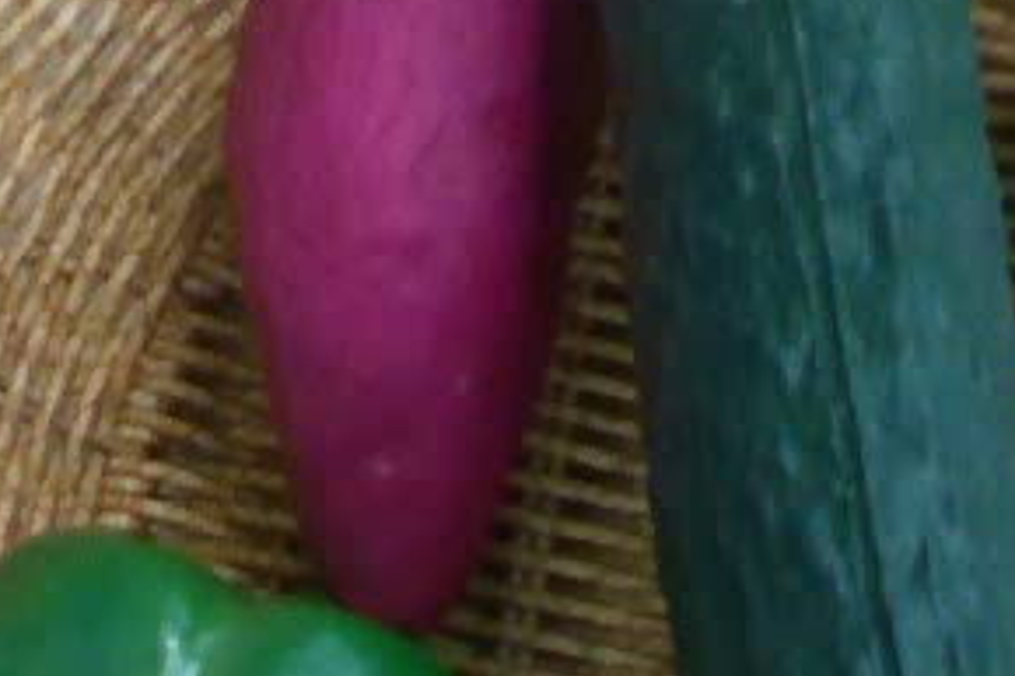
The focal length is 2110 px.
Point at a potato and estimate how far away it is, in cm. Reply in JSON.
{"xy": [414, 96], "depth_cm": 23.9}
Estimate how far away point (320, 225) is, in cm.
24.1
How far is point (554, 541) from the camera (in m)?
0.274
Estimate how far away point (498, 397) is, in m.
0.252
